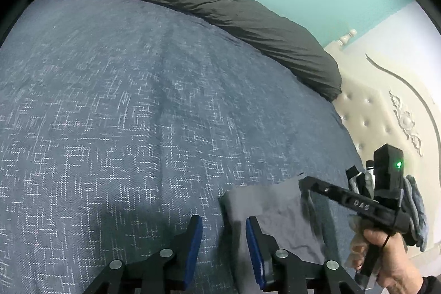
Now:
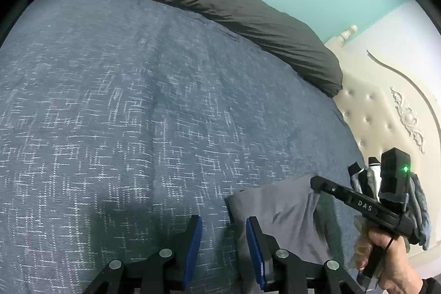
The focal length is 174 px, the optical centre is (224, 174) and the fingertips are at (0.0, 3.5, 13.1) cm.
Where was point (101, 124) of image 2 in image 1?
[110, 128]
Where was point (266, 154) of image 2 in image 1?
[266, 158]
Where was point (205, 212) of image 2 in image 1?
[209, 212]
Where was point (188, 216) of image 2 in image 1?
[190, 216]
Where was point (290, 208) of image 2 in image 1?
[285, 209]
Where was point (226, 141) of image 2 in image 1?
[228, 146]
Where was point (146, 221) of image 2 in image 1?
[155, 220]
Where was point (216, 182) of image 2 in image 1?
[220, 185]
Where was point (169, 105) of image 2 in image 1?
[174, 110]
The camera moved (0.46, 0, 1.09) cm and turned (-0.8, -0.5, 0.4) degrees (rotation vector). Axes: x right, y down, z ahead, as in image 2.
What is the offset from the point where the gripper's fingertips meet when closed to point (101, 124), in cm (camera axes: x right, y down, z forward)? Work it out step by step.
Same point in image 1: (110, 128)
Lens distortion: too large to triangulate
Depth ~ 11.5 cm
Right of the camera ~ -10.4 cm
Down from the camera ~ -4.3 cm
From the fingertips = (right, down, depth) - fingertips = (-10.4, -4.3, 11.5) - (0.0, 3.5, 13.1) = (-10.4, -7.8, -1.6) cm
If I closed now, would that point be between the fingertips? no
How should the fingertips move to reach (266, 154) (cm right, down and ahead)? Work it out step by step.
Same point in image 1: (266, 158)
Lens distortion: small
With the camera's turn undone = (266, 158) rotated by (0.8, 0.5, -0.4) degrees = (268, 155)
Shift in x = 268 - 266 = 2 px, too small to triangulate
Depth ~ 23.3 cm
Right of the camera ~ 5.8 cm
Down from the camera ~ -2.8 cm
From the fingertips = (right, down, depth) - fingertips = (5.8, -2.8, 23.3) - (0.0, 3.5, 13.1) = (5.8, -6.3, 10.2) cm
If I closed now, would that point be between the fingertips? no
